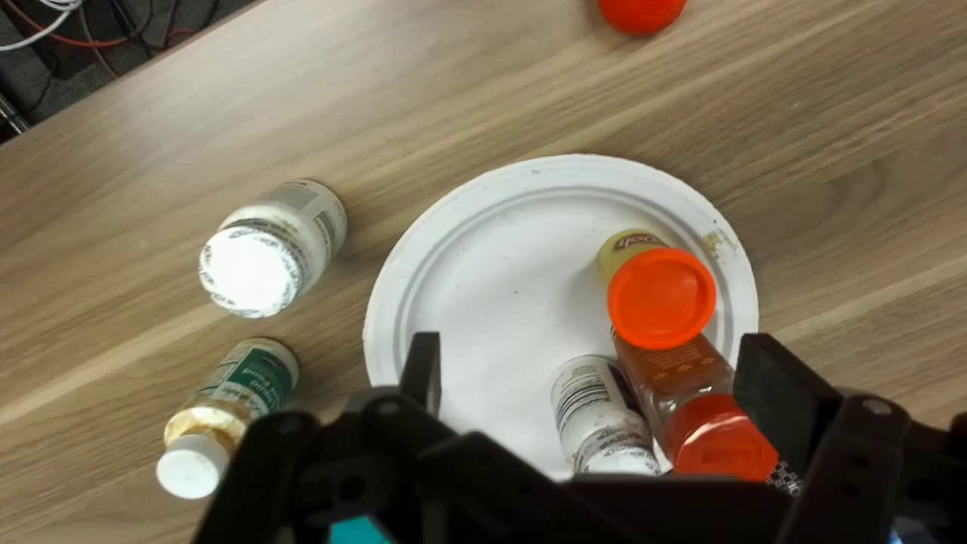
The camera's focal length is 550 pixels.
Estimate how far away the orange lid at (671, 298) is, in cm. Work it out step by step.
True size ≈ 5.0 cm
Edge pixels: (607, 298), (715, 298)
Apparent size = 715 - 607 = 108 px
Depth = focal length × true size / apparent size = 550 × 5.0 / 108 = 25.5 cm
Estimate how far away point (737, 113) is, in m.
0.285
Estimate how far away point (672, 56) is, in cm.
27.4
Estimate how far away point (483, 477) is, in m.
0.087
